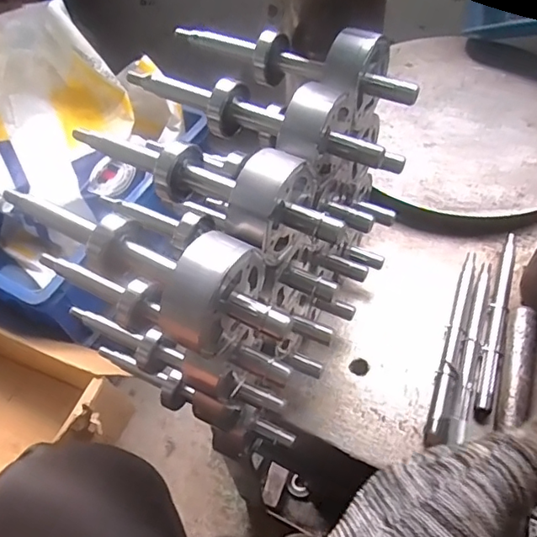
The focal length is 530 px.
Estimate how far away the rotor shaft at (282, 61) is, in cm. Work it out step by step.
Edges: (175, 31), (418, 95)
Actual size ≈ 15.0 cm
Size in the image = √((418 − 175)² + (95 − 31)²) = 251 px
Depth = focal length × actual size ÷ size in the image = 530 × 15.0 ÷ 251 = 31.7 cm
